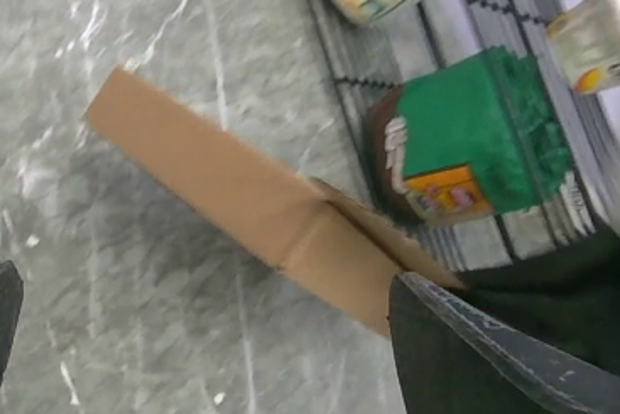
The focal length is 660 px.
As seen from the camera, a string stretched from the green packet at <453, 157> to the gripper would run in which direction, right or left? Answer in JSON.
Answer:
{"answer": "left"}
Would turning the camera to the right make the green packet at <453, 157> drift toward the edge of the frame? Answer in JSON.
Answer:
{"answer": "no"}
